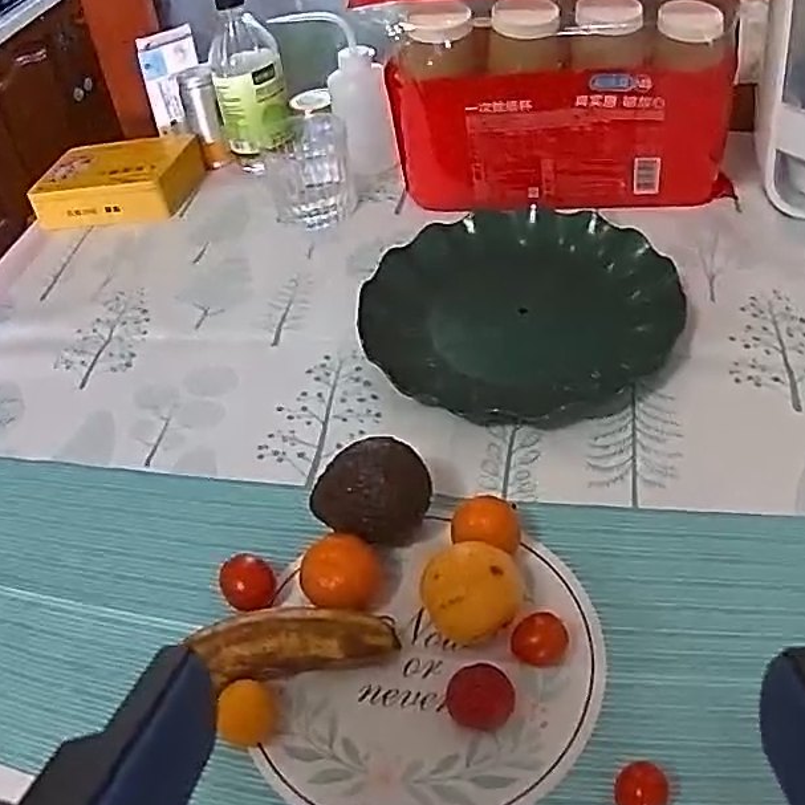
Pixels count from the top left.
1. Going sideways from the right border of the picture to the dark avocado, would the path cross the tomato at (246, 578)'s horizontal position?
no
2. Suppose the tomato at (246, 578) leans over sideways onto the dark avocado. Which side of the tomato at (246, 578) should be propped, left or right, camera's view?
right
